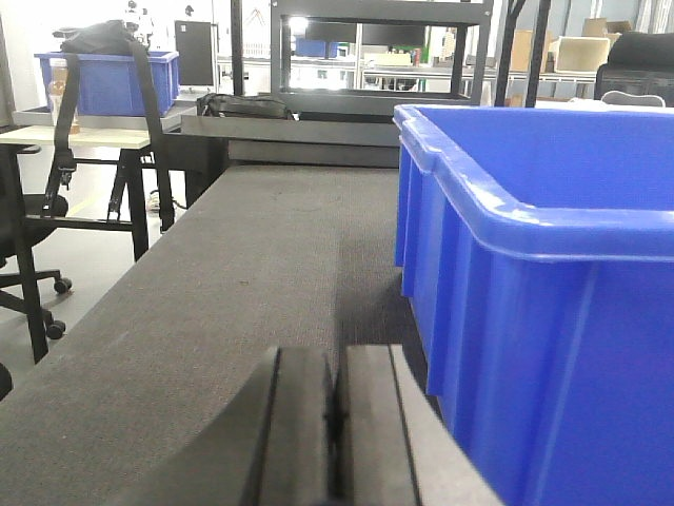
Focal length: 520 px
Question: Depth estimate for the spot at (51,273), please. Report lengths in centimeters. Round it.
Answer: 200 cm

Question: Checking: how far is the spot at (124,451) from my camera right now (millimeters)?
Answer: 304 mm

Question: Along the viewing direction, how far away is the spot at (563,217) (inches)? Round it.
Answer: 7 in

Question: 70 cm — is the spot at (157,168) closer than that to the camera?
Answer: no

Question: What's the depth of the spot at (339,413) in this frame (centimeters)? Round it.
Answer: 8 cm

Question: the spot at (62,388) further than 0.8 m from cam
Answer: no

